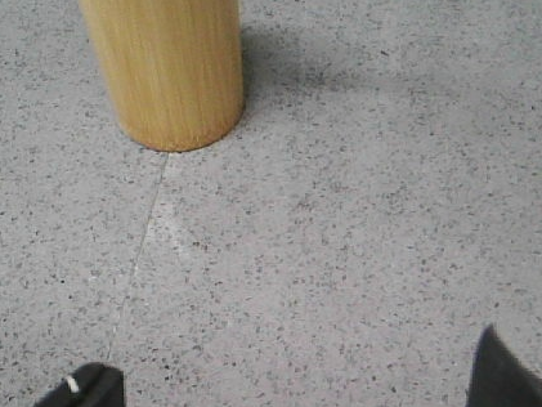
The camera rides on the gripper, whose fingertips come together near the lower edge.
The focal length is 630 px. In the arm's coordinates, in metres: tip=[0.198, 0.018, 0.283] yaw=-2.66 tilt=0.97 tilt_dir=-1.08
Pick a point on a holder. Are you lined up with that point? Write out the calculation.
Holder: pixel (155, 34)
Spot straight below the gripper: below the image
Gap right in the image ≈ -0.064 m
Gap up in the image ≈ 0.210 m
Image right, in the arm's axes = (cos(yaw), sin(yaw)) = (cos(-2.66), sin(-2.66)) = (-0.886, -0.463)
Image up, in the arm's axes = (-sin(yaw), cos(yaw)) = (0.463, -0.886)
Move = gap right * image right + gap up * image up = -0.064 * (-0.886, -0.463) + 0.210 * (0.463, -0.886) = (0.154, -0.156) m
Target = tip + move = (0.198, 0.018) + (0.154, -0.156) = (0.352, -0.138) m
Length of the move = sqrt(0.154^2 + (-0.156)^2) = 0.219 m
Lined up (within 0.02 m)? 0.219 >= 0.02, so no
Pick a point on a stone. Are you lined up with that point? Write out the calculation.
Stone: pixel (137, 259)
Spot straight below the gripper: below the image
Gap right in the image ≈ -0.086 m
Gap up in the image ≈ 0.141 m
Image right, in the arm's axes = (cos(yaw), sin(yaw)) = (cos(-2.66), sin(-2.66)) = (-0.886, -0.463)
Image up, in the arm's axes = (-sin(yaw), cos(yaw)) = (0.463, -0.886)
Move = gap right * image right + gap up * image up = -0.086 * (-0.886, -0.463) + 0.141 * (0.463, -0.886) = (0.141, -0.085) m
Target = tip + move = (0.198, 0.018) + (0.141, -0.085) = (0.339, -0.067) m
Length of the move = sqrt(0.141^2 + (-0.085)^2) = 0.165 m
Lined up (within 0.02 m)? 0.165 >= 0.02, so no
